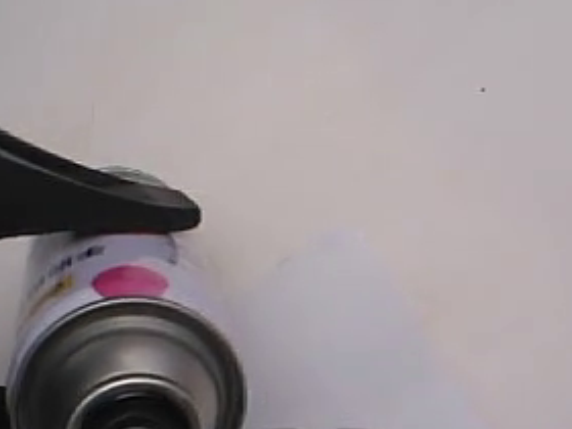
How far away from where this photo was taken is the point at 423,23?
0.48m

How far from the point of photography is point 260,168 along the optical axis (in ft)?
1.53

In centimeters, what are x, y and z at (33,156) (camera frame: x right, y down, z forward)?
(-7.3, -1.7, 29.5)

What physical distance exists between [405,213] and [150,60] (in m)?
0.20

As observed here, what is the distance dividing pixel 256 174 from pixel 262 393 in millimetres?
115

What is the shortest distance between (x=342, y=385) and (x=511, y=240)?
86 millimetres

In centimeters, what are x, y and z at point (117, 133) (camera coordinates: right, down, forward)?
(-8.7, -4.1, 52.5)

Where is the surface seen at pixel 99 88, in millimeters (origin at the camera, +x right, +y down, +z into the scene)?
(-101, -68, 554)

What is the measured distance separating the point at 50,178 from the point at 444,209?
0.18 metres

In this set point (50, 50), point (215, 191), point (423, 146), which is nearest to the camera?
point (423, 146)

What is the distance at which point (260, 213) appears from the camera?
449mm

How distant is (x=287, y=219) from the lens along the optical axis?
0.44 metres

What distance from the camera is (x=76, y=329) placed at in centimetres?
26.8

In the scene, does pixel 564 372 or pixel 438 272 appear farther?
pixel 438 272

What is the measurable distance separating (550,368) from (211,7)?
29.6 centimetres

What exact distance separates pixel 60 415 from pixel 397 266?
17.2 cm

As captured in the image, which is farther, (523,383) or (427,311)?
(427,311)

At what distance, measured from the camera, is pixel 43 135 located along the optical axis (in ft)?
1.81

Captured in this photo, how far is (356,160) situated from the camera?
443 millimetres

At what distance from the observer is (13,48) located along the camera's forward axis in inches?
24.18

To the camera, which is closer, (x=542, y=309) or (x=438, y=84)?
(x=542, y=309)

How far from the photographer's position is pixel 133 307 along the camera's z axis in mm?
270

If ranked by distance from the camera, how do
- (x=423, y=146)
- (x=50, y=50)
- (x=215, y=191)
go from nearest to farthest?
1. (x=423, y=146)
2. (x=215, y=191)
3. (x=50, y=50)
